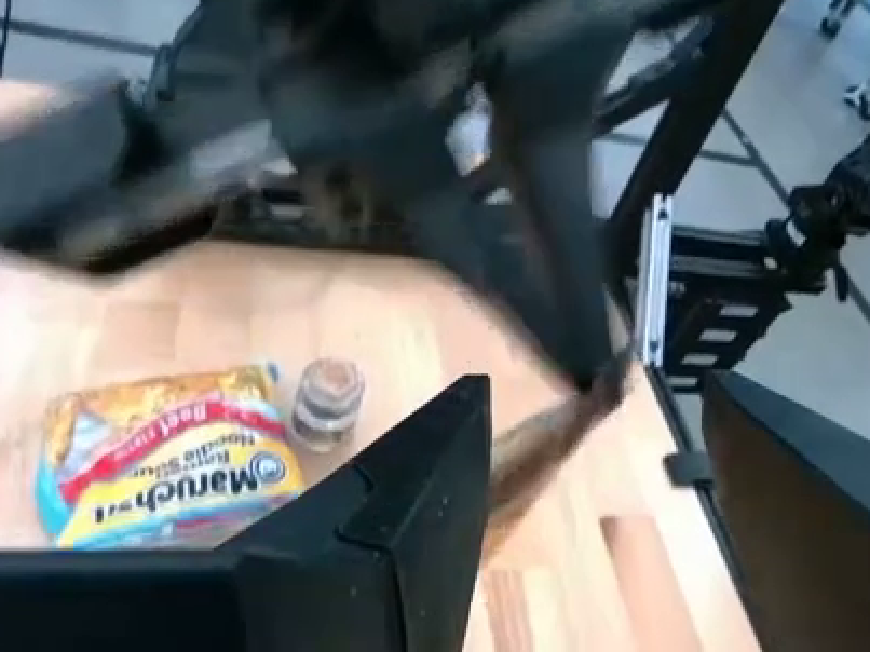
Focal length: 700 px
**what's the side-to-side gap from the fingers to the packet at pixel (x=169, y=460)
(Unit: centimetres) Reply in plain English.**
Just about 20.5 centimetres left.

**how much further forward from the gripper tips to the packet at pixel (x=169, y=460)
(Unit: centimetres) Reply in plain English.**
22.2 centimetres ahead.

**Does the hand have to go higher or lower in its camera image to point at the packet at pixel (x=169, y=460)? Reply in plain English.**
Down, in its own frame.

